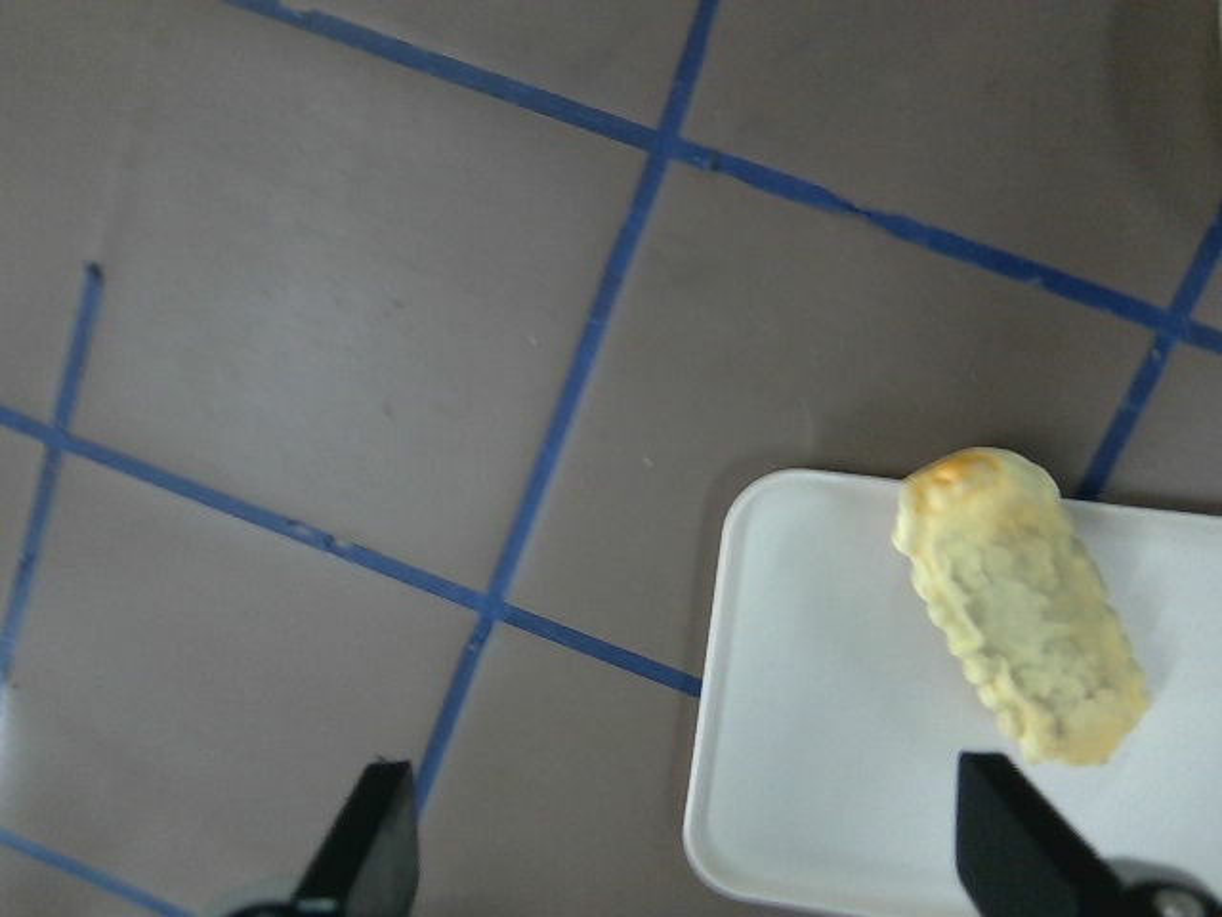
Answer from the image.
In the real world, the longest dimension of the bread is about 0.147 m.
The span of the bread from edge to edge is 0.066 m.
In camera coordinates, the bread has a depth of 0.363 m.
